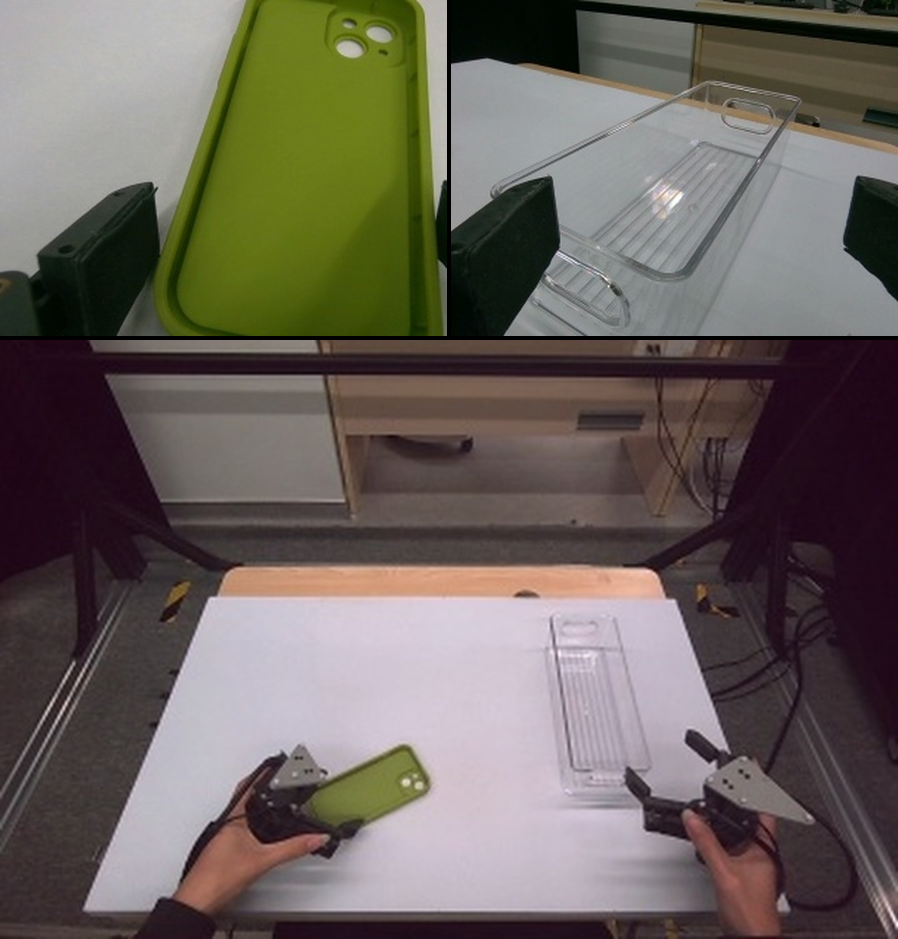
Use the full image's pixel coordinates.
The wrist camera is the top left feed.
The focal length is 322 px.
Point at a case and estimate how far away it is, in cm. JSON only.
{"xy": [317, 184], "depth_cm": 9.8}
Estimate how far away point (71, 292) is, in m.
0.057
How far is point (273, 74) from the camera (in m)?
0.120
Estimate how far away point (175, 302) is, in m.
0.080
